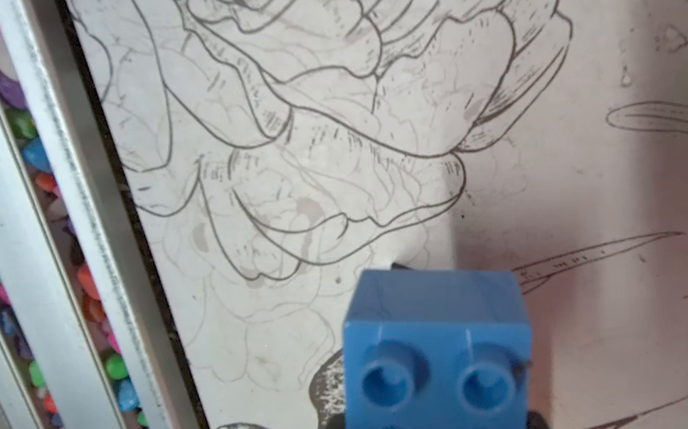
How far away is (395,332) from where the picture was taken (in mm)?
81

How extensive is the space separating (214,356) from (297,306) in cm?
3.4

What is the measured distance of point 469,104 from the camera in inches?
4.85

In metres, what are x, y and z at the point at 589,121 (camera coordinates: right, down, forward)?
(0.066, -0.023, 0.117)

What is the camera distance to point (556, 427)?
15.4cm

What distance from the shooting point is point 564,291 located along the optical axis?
0.448ft

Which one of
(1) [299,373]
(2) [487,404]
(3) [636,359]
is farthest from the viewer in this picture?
(1) [299,373]

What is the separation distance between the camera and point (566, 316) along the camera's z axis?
13.9 cm

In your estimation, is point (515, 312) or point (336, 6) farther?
point (336, 6)

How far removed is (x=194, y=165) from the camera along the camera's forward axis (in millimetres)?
147

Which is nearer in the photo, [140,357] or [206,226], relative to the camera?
[206,226]

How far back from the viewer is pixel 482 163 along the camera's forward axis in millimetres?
128

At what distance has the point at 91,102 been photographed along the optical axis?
0.15 metres

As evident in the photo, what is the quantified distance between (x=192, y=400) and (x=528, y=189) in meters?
0.13

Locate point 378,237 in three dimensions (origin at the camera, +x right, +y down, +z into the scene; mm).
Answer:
(11, 6, 143)

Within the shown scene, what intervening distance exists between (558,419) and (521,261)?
0.06m

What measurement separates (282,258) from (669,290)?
116 mm

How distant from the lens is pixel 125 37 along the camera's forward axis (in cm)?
13.8

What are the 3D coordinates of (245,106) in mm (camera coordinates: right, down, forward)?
(-26, -28, 137)

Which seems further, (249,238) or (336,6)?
(249,238)

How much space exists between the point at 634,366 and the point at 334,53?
127 mm

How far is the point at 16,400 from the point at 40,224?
0.217 ft

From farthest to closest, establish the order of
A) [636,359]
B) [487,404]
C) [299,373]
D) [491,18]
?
[299,373]
[636,359]
[491,18]
[487,404]
